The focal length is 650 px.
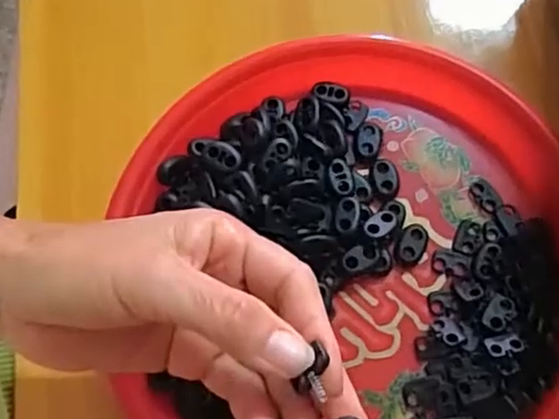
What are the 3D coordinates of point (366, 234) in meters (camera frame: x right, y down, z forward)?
(0.044, 0.012, 0.320)

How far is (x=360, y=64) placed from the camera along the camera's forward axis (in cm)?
35.1

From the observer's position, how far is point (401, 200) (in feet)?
1.114

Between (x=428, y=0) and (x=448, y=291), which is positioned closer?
(x=448, y=291)

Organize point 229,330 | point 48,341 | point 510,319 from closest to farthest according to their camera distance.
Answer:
point 229,330 < point 48,341 < point 510,319

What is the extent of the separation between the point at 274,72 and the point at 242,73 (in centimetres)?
1.8

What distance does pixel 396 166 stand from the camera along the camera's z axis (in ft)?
1.140

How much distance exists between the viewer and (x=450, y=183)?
342 mm

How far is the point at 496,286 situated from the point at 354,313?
0.237 feet

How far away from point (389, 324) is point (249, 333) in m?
0.124

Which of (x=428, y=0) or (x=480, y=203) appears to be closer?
(x=480, y=203)

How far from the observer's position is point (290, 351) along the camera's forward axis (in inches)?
8.78

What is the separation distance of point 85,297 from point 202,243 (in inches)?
1.83

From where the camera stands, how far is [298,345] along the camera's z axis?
8.87 inches

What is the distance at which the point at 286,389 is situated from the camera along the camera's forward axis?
246 millimetres

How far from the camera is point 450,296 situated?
324 mm

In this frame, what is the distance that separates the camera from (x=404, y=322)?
32.6cm

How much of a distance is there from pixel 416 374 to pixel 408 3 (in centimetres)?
28.2

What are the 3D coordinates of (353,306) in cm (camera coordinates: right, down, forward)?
(3.8, 4.9, 33.0)

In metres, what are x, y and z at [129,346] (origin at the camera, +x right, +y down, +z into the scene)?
(-0.058, 0.053, 0.261)

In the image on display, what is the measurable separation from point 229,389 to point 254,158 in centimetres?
12.2

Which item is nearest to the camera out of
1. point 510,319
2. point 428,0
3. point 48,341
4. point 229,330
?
point 229,330

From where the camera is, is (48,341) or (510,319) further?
(510,319)
